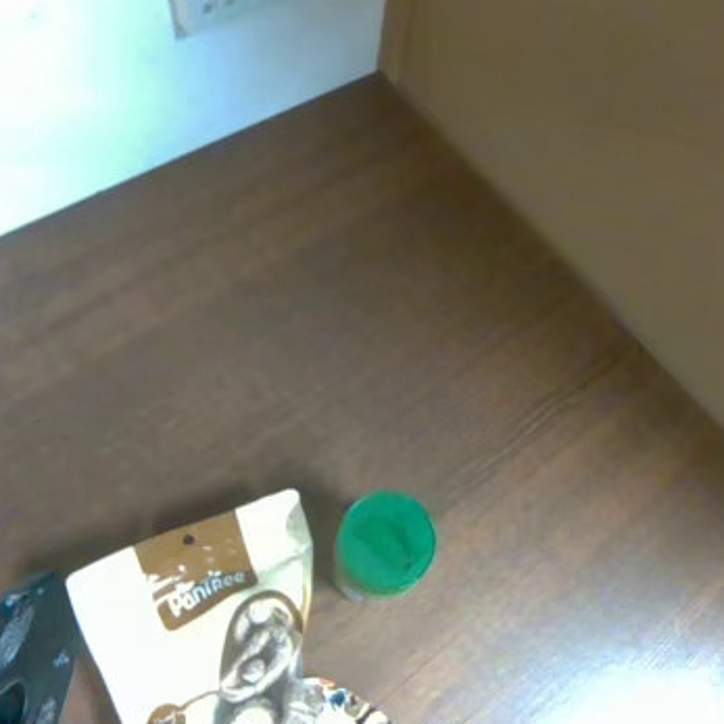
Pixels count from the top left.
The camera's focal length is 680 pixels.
Q: Compared with the jaws, is the green-lidded jar on the left or the right?
A: left
Q: Where along the depth axis is the green-lidded jar, counting from the camera, in m? Just the number.
A: 0.453
